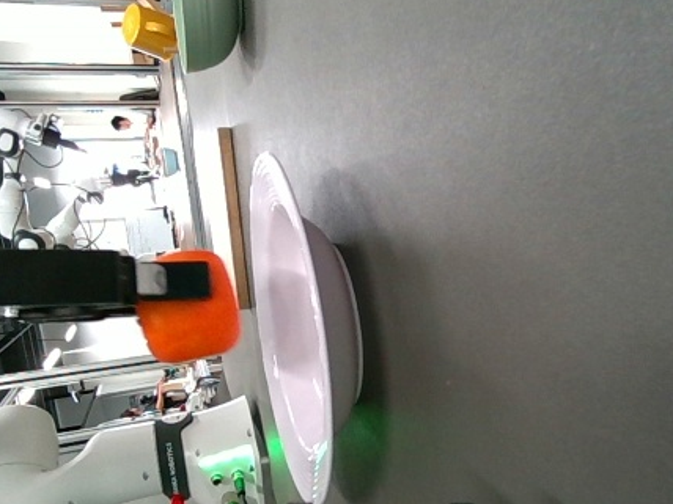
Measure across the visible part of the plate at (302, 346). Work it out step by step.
True size ≈ 15.6 cm
Edges: (297, 205), (324, 502)
Size in the image = √((324 − 297)² + (502 − 205)²) = 298 px
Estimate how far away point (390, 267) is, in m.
0.28
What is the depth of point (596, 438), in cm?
16.0
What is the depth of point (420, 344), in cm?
26.3
